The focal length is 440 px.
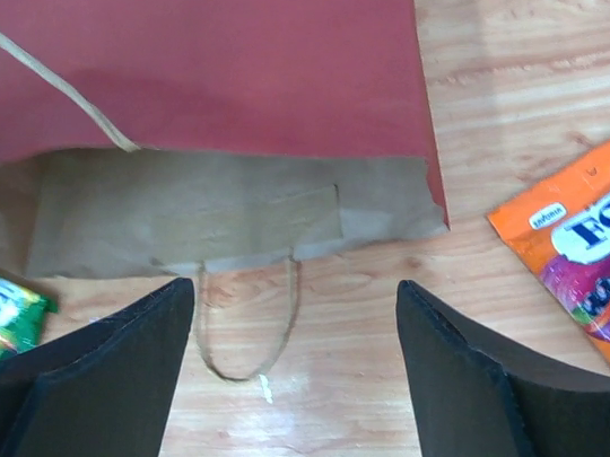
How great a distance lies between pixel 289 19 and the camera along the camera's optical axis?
0.217 metres

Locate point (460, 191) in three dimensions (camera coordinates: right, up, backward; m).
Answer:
(0.110, 0.026, -0.308)

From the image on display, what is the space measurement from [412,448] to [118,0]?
32.4 centimetres

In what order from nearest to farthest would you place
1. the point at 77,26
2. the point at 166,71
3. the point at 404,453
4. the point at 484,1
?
1. the point at 166,71
2. the point at 77,26
3. the point at 404,453
4. the point at 484,1

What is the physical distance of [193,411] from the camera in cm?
32.4

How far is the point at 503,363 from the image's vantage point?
7.7 cm

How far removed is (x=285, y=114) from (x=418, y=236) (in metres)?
0.152

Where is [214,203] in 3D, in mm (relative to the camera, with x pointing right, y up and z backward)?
(-73, 20, -353)

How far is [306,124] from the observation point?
195mm

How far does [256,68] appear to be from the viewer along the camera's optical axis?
0.214 meters

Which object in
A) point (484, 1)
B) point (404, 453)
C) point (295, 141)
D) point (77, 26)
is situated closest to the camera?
point (295, 141)

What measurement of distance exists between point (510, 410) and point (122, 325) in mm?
80

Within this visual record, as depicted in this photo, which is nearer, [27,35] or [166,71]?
[166,71]

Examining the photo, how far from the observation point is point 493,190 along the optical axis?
302mm

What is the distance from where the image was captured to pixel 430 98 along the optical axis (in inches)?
12.94

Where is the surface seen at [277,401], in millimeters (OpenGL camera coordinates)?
(-20, -122, -310)

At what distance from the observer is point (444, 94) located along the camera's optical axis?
12.85 inches

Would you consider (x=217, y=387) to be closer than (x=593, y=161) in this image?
No

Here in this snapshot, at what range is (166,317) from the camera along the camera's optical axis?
0.121 meters

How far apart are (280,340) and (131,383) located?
22.7 centimetres

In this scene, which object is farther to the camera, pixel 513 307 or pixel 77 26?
pixel 513 307

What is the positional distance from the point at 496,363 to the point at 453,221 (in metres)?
0.240
